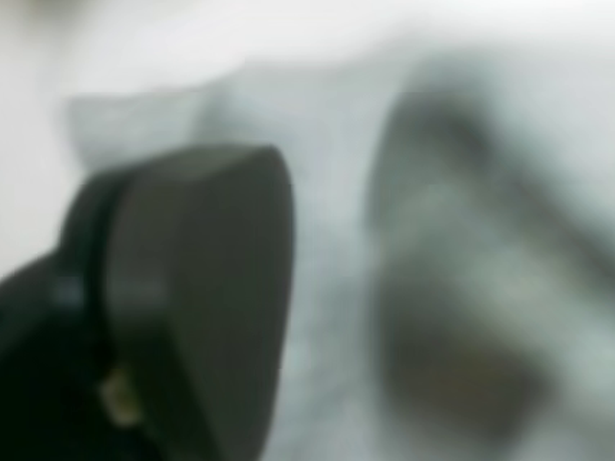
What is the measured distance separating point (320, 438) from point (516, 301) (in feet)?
0.247

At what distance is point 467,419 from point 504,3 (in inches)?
5.60

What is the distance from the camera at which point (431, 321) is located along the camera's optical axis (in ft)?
0.774

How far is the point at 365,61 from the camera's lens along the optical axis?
0.950 ft

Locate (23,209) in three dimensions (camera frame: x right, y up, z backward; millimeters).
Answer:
(-109, 8, -362)

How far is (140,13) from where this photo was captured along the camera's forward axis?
0.361m

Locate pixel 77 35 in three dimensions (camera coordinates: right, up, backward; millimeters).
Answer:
(-93, 83, -378)

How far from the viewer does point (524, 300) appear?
0.223m

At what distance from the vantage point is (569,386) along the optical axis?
0.213 meters

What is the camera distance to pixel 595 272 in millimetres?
217

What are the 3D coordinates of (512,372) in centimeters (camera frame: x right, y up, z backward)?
(5.8, -4.1, -22.1)

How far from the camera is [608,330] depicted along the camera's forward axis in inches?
8.30

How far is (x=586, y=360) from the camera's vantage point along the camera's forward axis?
21.2 centimetres

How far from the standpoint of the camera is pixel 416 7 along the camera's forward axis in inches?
11.30
